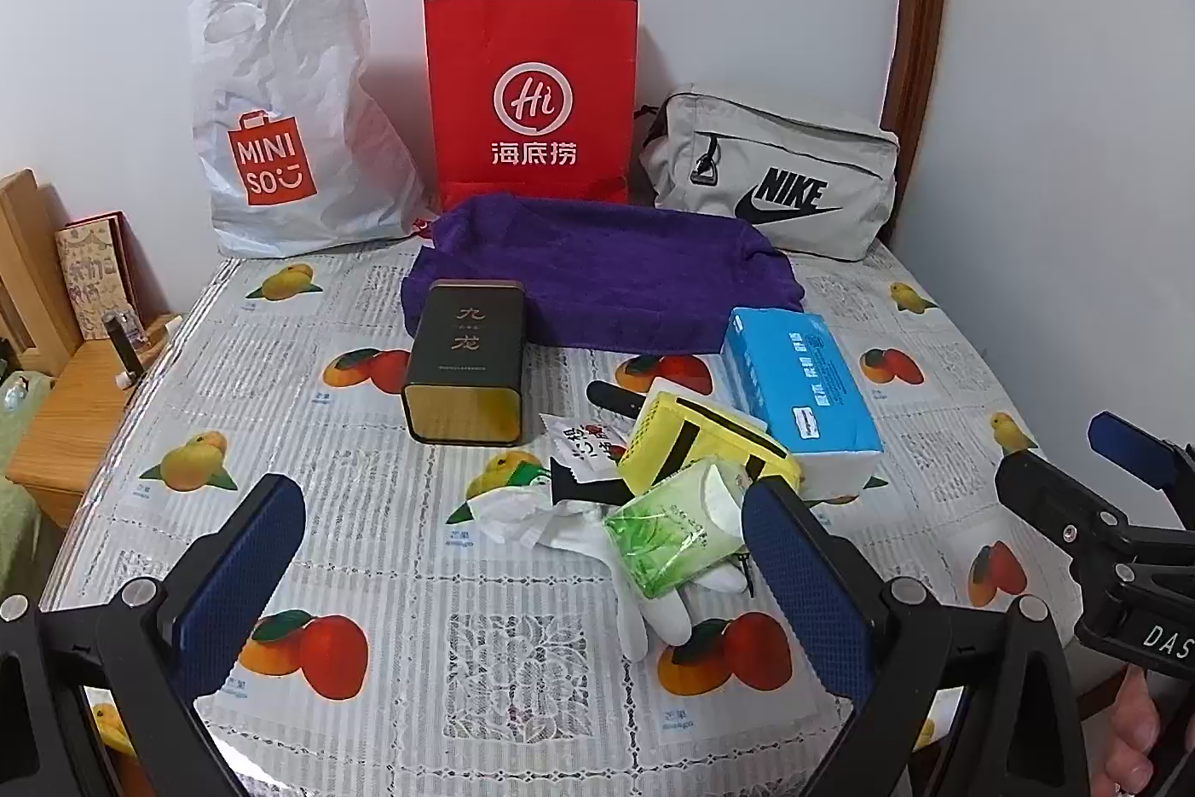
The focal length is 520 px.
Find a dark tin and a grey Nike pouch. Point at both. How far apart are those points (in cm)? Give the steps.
Dark tin: at (466, 364), depth ≈ 34.5 cm
Grey Nike pouch: at (776, 172), depth ≈ 55.4 cm
Difference across the image ≈ 39.8 cm
Depth difference = 55.4 − 34.5 = 20.9 cm
Total distance = √(difference across the image² + depth difference²) = √(39.8² + 20.9²) = 45.0 cm
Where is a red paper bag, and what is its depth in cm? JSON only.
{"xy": [531, 96], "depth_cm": 52.8}
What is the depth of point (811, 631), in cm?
7.1
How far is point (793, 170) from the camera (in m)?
0.550
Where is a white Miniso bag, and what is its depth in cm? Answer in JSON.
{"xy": [296, 112], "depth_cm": 43.8}
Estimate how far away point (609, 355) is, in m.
0.446
